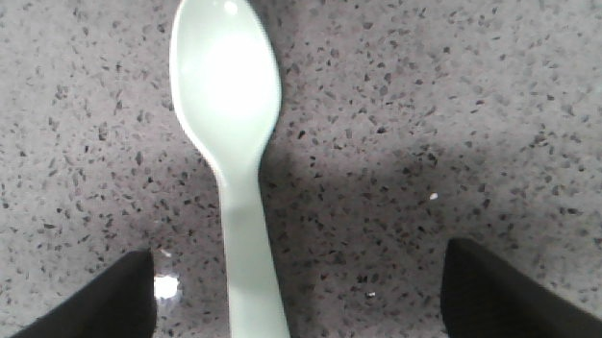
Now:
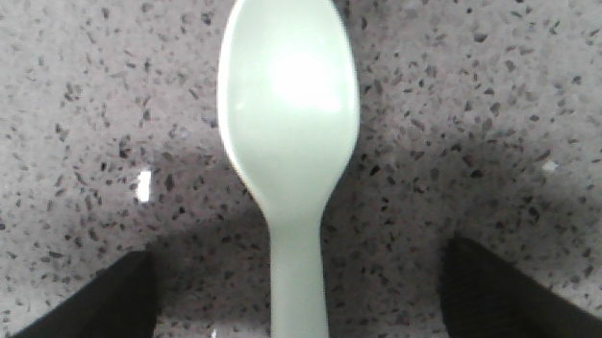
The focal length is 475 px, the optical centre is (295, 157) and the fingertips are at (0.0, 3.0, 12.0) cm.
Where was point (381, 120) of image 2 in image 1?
[302, 94]
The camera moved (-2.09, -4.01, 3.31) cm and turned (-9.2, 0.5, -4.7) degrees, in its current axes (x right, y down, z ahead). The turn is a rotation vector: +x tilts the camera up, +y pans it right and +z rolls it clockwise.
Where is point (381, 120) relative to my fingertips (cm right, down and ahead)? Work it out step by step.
In image 1: (302, 94)
Lens distortion: small
Corrected for the turn = (302, 94) rotated by (9.2, -0.5, 4.7) degrees = (307, 15)
Parallax in y = 15 − 120 = -105 px
Pixels from centre = 15 − 157 = -142 px
Depth = (focal length × move down − pixels from centre × move ahead) ÷ parallax = (475 × (-4.01) − (-142) × 3.31) ÷ (-105) = (-1904.75 − (-470.02)) ÷ (-105) = -1434.73 ÷ (-105) = 13.7 cm
Right of the camera = (x − centre x) × depth ÷ focal length = (381 − 295) × 13.7 ÷ 475 = 2.5 cm
Down from the camera = (y − centre y) × depth ÷ focal length = (120 − 157) × 13.7 ÷ 475 = -1.1 cm
Offset = (right, down, depth) − fingertips = (2.5, -1.1, 13.7) − (0.0, 3.0, 12.0) = (2.5, -4.1, 1.7) cm
Would the fingertips close on that exact spot? no
